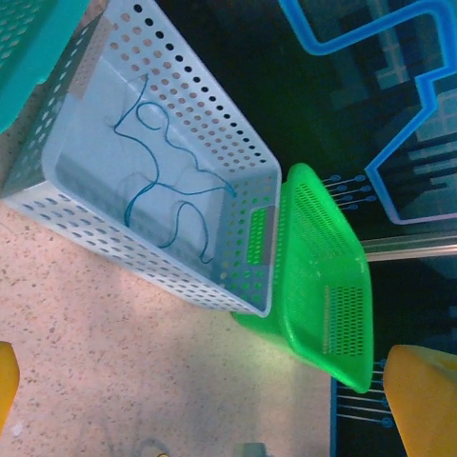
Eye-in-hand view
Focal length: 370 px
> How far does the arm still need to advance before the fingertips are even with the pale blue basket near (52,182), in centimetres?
13.8 centimetres
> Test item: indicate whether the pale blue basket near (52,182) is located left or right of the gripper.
left
